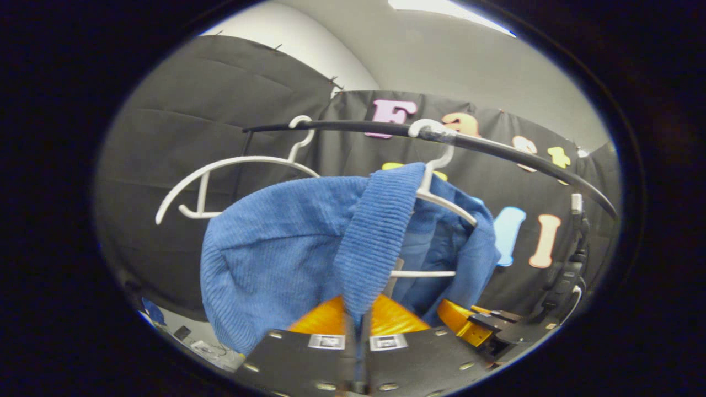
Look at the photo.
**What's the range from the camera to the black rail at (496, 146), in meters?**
0.135

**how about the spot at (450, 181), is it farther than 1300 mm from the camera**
no

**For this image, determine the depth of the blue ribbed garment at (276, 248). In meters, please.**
0.142

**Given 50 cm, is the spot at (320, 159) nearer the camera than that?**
no

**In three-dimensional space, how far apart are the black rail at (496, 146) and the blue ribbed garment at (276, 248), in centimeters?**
25.3

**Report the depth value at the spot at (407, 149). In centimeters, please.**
88.9

